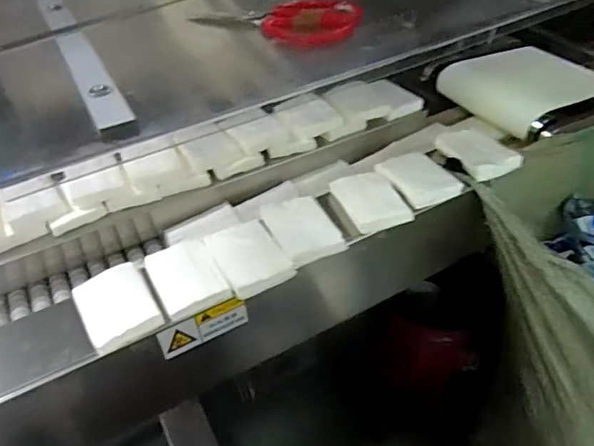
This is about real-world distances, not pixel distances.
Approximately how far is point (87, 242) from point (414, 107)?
1.810ft

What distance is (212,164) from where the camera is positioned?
0.725m

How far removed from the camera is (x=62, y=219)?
0.648m

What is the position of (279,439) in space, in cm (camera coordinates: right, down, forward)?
(-4.7, 56.6, 129.6)

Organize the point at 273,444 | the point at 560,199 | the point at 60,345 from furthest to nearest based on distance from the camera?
the point at 273,444 > the point at 560,199 > the point at 60,345

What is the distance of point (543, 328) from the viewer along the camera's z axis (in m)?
0.755

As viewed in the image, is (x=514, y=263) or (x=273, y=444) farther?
(x=273, y=444)

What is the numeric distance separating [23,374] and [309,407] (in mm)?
949

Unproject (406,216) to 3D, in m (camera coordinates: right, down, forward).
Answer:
(0.136, -0.008, 0.623)

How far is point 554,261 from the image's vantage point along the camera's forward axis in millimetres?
693

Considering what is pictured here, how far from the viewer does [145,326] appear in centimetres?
51.5

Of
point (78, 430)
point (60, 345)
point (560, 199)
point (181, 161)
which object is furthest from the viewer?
point (78, 430)

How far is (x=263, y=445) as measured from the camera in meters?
1.281

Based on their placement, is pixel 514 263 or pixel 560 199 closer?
pixel 514 263

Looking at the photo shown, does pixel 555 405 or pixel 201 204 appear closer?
pixel 201 204

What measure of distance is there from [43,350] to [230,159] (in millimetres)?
353

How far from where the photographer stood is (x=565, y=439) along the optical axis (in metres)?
0.881

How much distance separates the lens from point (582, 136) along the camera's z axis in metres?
0.743

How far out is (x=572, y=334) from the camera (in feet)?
2.418

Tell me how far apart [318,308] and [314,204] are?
87.7 cm

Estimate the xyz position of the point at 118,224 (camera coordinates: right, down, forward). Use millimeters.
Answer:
(-265, 3, 729)

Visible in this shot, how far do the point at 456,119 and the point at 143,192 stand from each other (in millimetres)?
539
